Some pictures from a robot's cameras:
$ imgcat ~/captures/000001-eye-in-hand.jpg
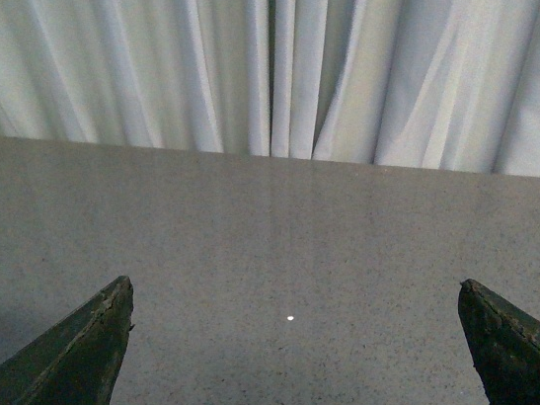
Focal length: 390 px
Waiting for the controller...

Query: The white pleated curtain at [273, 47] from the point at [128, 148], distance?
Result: 13.2 in
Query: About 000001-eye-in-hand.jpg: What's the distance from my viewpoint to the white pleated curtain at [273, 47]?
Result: 22.9 in
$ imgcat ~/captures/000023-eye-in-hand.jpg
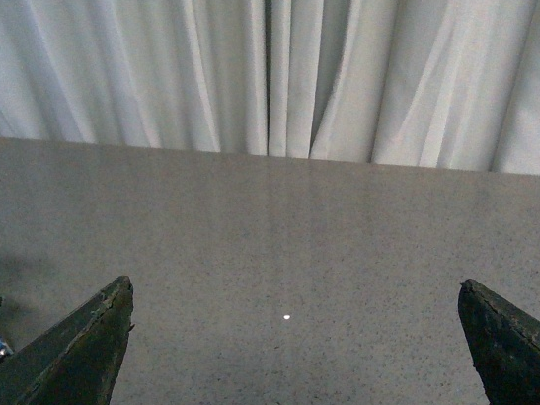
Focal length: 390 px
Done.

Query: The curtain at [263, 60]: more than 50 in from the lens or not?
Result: no
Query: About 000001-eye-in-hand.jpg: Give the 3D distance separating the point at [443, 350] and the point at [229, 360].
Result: 7.5 in
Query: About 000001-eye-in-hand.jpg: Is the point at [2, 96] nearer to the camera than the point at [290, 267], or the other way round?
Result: the point at [290, 267]
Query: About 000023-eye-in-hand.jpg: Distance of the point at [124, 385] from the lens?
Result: 12.8 in
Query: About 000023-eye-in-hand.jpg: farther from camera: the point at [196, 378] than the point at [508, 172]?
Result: no
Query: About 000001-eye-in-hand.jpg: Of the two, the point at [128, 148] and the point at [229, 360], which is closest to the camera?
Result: the point at [229, 360]
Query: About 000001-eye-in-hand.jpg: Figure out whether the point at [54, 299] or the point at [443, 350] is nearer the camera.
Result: the point at [443, 350]
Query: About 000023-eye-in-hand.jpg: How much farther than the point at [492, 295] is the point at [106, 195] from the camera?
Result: 19.7 in
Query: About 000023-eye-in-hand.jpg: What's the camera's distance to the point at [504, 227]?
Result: 19.8 in
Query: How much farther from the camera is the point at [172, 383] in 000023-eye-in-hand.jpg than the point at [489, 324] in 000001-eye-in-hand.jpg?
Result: 9.5 in
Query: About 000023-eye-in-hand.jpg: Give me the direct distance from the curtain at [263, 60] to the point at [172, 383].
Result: 18.0 in
